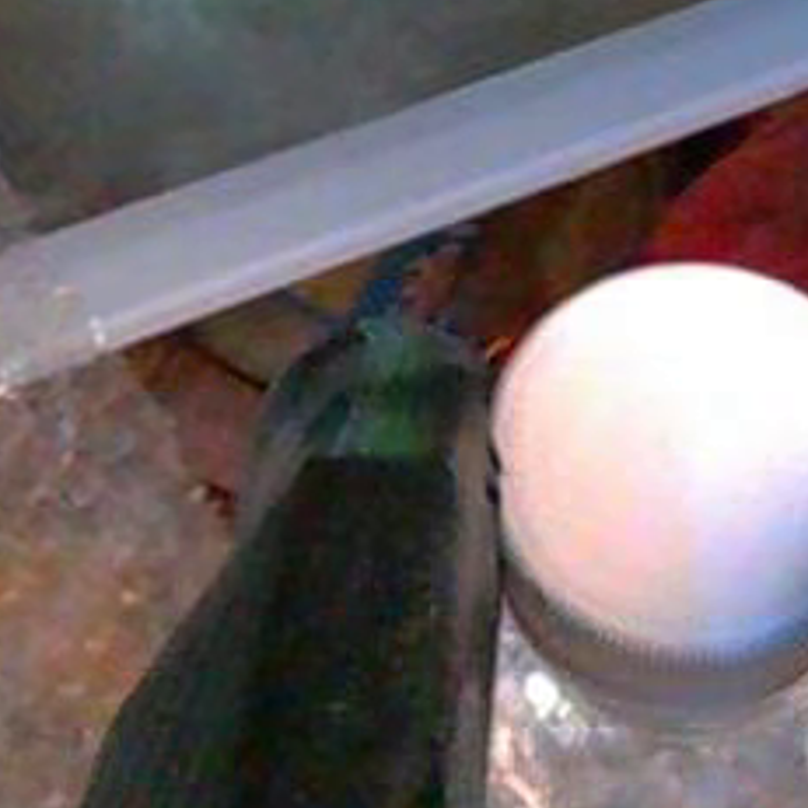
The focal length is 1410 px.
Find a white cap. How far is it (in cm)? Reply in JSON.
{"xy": [690, 421], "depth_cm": 8.8}
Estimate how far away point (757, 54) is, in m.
0.327
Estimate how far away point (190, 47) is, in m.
0.348
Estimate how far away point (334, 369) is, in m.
0.087
